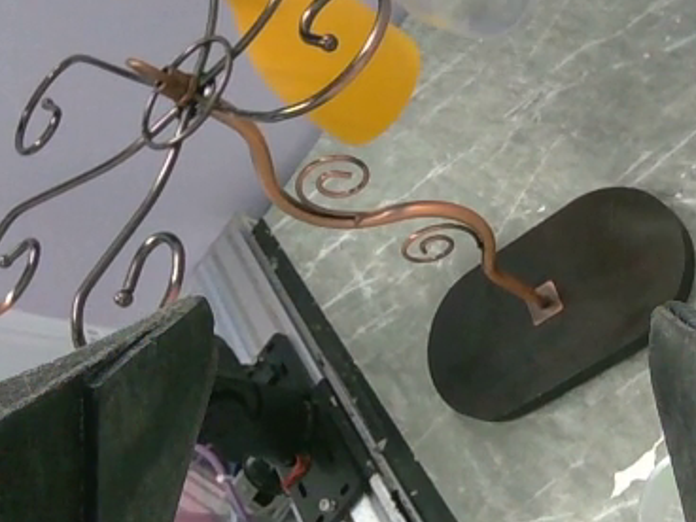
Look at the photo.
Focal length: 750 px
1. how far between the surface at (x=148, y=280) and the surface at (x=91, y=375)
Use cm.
81
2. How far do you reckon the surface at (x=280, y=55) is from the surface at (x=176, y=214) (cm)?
45
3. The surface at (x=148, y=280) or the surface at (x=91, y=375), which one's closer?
surface at (x=91, y=375)
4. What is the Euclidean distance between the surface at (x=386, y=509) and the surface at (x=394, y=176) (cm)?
30
